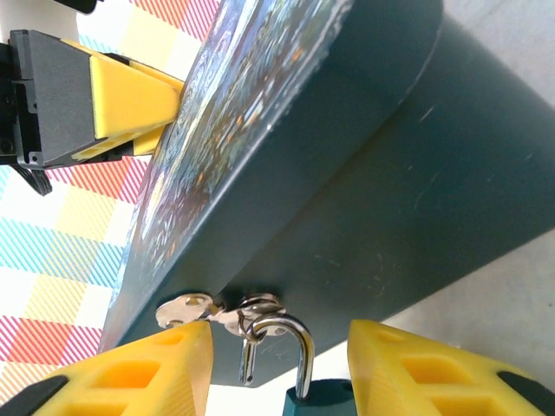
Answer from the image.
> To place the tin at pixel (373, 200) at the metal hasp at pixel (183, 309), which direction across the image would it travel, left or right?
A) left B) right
A)
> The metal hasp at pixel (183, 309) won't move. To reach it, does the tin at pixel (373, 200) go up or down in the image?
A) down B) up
A)
